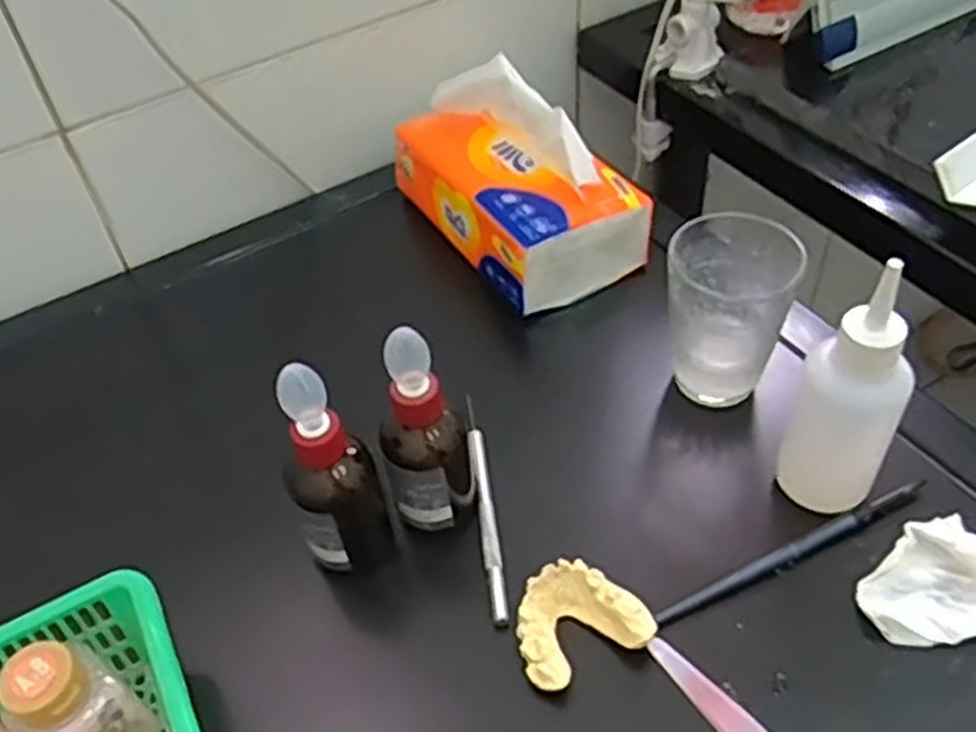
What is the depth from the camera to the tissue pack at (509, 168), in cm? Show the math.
Edge pixels: (434, 92), (621, 279)
Actual size across the line of sight ≈ 17.6 cm
Size in the image = √((621 − 434)² + (279 − 92)²) = 264 px
Focal length ≈ 880 px
Distance = focal length × actual size / size in the image = 880 × 17.6 / 264 = 58.7 cm
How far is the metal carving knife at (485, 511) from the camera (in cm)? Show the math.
Edge pixels: (470, 397), (502, 627)
Actual size across the line of sight ≈ 12.3 cm
Size in the image = √((502 − 470)² + (627 − 397)²) = 232 px
Distance = focal length × actual size / size in the image = 880 × 12.3 / 232 = 46.7 cm
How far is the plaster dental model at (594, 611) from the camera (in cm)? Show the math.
Edge pixels: (524, 673), (648, 608)
Actual size across the line of sight ≈ 6.5 cm
Size in the image = √((648 − 524)² + (673 − 608)²) = 140 px
Distance = focal length × actual size / size in the image = 880 × 6.5 / 140 = 40.9 cm
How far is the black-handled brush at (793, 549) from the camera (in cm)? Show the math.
Edge pixels: (656, 622), (924, 486)
Actual size across the line of sight ≈ 14.6 cm
Size in the image = √((924 − 656)² + (622 − 486)²) = 301 px
Distance = focal length × actual size / size in the image = 880 × 14.6 / 301 = 42.7 cm
